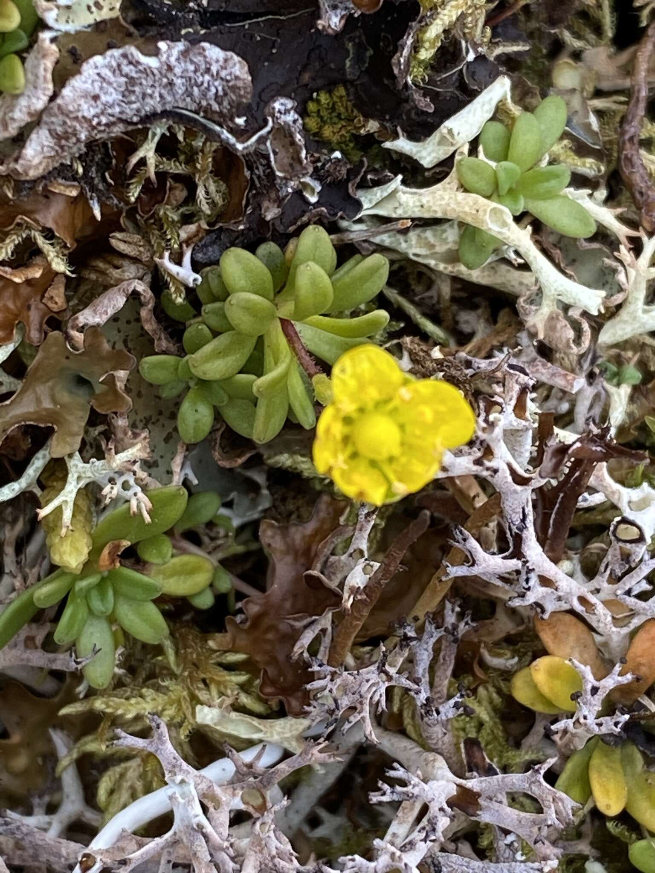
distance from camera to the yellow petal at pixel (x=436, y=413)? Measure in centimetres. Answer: 6.3 cm from the camera.
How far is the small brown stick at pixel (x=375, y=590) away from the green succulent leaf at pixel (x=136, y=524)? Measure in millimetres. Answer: I get 16 mm.
